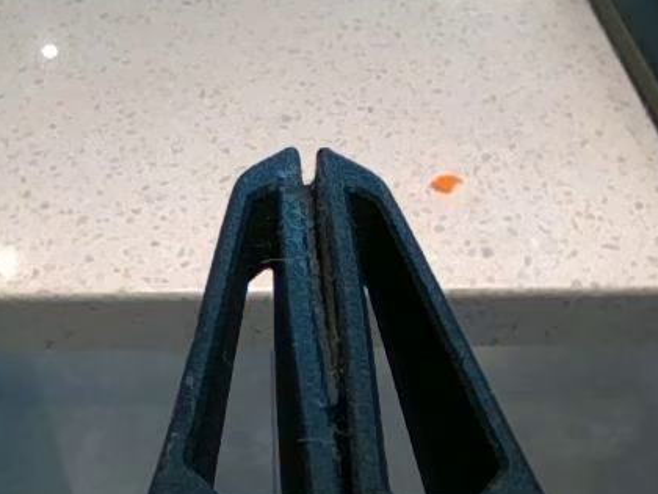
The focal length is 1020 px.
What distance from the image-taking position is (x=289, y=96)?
48.4 cm

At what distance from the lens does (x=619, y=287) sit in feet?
1.38

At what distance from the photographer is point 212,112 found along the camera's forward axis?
0.47 m

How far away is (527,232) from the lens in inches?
17.16

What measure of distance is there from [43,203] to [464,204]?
0.593 feet

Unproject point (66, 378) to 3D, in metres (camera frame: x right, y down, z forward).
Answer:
(-0.343, 0.172, 1.307)

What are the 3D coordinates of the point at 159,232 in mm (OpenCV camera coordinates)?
(-72, -6, 424)

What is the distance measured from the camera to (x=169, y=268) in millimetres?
411

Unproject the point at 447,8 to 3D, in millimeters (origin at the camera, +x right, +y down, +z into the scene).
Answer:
(59, -122, 532)

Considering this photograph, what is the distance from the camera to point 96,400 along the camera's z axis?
1295mm

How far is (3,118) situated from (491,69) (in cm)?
23.3

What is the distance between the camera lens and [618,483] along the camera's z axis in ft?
4.18

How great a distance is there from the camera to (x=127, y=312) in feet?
1.34

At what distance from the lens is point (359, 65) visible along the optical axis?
1.640 feet
